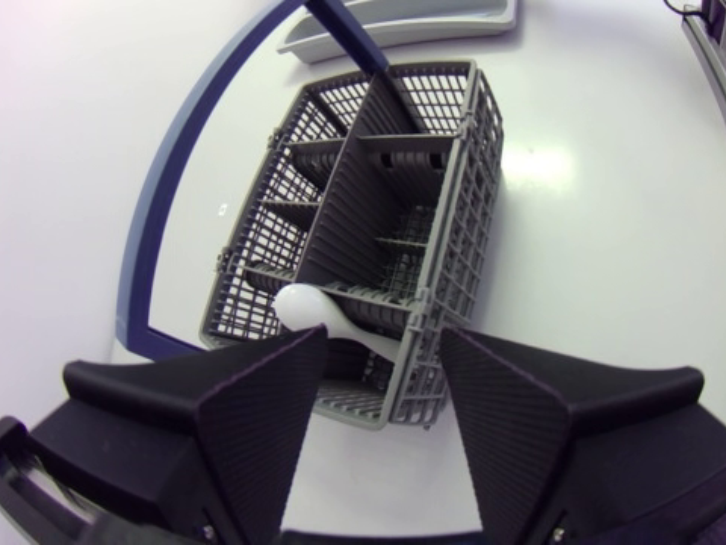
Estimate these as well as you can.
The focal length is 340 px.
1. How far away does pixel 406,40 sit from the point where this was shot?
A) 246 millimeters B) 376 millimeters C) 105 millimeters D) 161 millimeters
B
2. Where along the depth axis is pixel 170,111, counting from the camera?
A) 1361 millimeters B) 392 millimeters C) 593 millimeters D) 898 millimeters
C
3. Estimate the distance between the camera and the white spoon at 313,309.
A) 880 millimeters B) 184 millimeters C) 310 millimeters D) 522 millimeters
B
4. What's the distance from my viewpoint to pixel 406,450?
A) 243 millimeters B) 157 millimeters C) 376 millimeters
A
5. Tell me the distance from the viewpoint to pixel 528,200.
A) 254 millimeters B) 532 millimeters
A
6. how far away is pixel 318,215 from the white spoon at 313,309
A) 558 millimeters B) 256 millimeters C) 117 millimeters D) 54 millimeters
D
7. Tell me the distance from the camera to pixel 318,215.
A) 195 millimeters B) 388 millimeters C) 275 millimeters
A
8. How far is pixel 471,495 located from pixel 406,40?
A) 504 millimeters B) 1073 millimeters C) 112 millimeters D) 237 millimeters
A
